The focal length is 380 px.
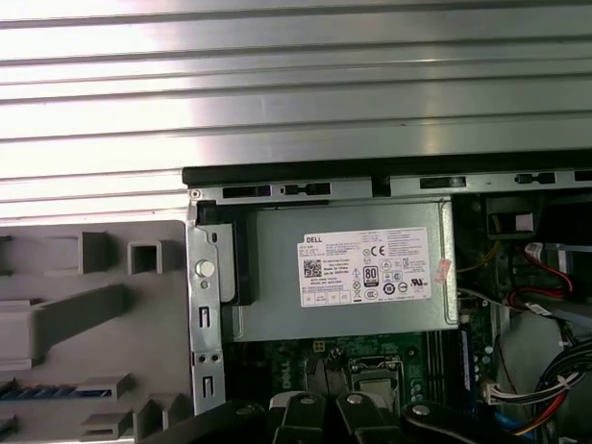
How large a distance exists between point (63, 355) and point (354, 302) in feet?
1.008

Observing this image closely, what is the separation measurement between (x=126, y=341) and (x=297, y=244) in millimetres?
243

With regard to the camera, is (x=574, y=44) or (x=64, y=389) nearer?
(x=64, y=389)

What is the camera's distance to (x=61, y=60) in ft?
1.264

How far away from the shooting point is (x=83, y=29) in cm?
38.6

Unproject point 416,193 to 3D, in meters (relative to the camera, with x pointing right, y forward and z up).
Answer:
(0.069, 0.216, 0.016)

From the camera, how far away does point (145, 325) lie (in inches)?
14.57

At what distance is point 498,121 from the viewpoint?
1.273 feet

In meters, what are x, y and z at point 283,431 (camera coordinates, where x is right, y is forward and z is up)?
(-0.003, 0.089, -0.050)

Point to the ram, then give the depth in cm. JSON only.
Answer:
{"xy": [37, 392], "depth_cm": 35.4}

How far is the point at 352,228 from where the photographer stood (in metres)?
0.224

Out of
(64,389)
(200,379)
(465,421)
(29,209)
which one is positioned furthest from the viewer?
(29,209)

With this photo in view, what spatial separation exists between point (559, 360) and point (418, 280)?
194 millimetres

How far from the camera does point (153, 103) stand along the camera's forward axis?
38.4cm

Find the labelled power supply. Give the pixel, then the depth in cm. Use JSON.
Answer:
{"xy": [343, 278], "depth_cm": 22.3}

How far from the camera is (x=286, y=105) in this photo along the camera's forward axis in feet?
1.267

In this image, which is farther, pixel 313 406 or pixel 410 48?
pixel 410 48

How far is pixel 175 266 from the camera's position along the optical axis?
37.2 centimetres

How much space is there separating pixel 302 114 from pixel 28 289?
31.9 cm
